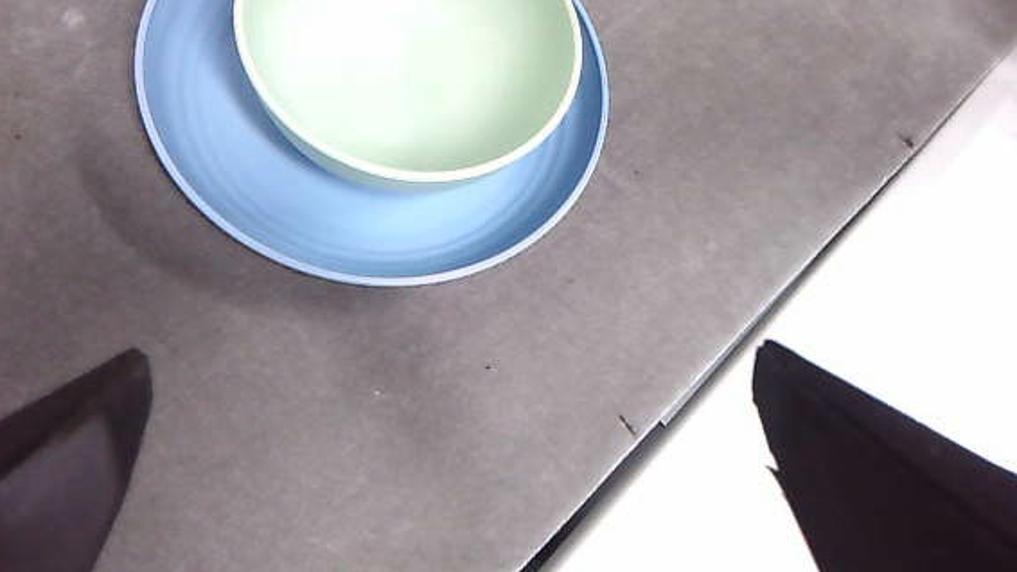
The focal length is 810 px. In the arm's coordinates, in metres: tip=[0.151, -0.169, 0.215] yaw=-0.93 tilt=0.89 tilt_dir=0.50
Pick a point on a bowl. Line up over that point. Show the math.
Bowl: pixel (408, 36)
Where the gripper would land: (369, 524)
Offset right in the picture ≈ 0.007 m
Offset up in the picture ≈ 0.208 m
Picture right, in the arm's axes = (cos(yaw), sin(yaw)) = (cos(-0.93), sin(-0.93)) = (0.598, -0.802)
Picture up, in the arm's axes = (-sin(yaw), cos(yaw)) = (0.802, 0.598)
Move = offset right · picture right + offset up · picture up = 0.007 · (0.598, -0.802) + 0.208 · (0.802, 0.598) = (0.171, 0.119) m
Goal = tip + move = (0.151, -0.169) + (0.171, 0.119) = (0.322, -0.050) m
Length of the move = √(0.171² + 0.119²) = 0.208 m
Lined up to begin with (within 0.02 m)? 0.208 ≥ 0.02, so no
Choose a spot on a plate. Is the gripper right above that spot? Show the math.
Plate: pixel (327, 225)
Where the gripper would land: (369, 524)
Offset right in the picture ≈ -0.023 m
Offset up in the picture ≈ 0.111 m
Picture right, in the arm's axes = (cos(yaw), sin(yaw)) = (cos(-0.93), sin(-0.93)) = (0.598, -0.802)
Picture up, in the arm's axes = (-sin(yaw), cos(yaw)) = (0.802, 0.598)
Move = offset right · picture right + offset up · picture up = -0.023 · (0.598, -0.802) + 0.111 · (0.802, 0.598) = (0.075, 0.085) m
Goal = tip + move = (0.151, -0.169) + (0.075, 0.085) = (0.226, -0.084) m
Length of the move = √(0.075² + 0.085²) = 0.113 m
Lined up (within 0.02 m)? 0.113 ≥ 0.02, so no
